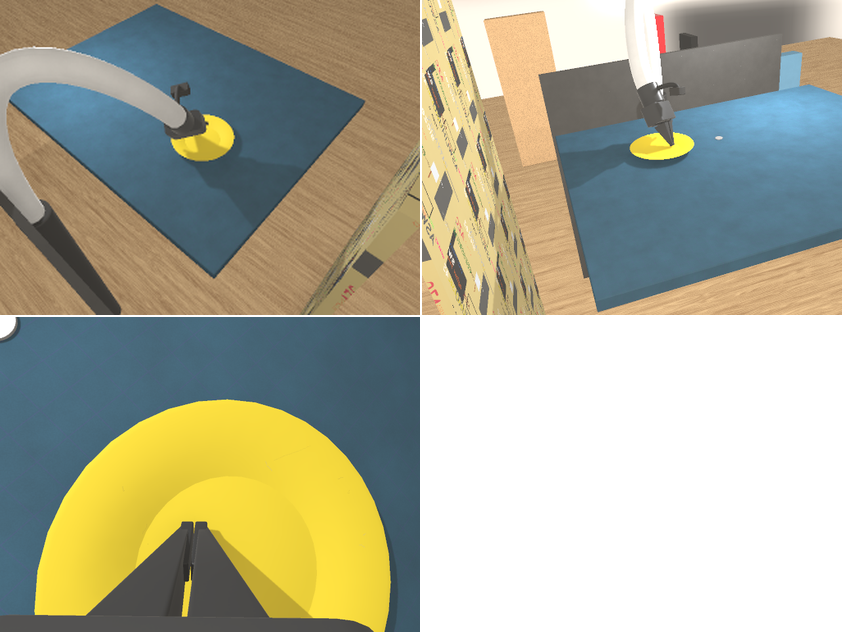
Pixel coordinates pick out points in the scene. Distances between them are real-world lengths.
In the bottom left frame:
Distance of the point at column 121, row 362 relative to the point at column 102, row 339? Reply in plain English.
approx 16 mm
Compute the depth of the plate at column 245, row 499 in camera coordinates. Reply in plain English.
The depth is 163 mm.
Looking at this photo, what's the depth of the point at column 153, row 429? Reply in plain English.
It's about 140 mm away.
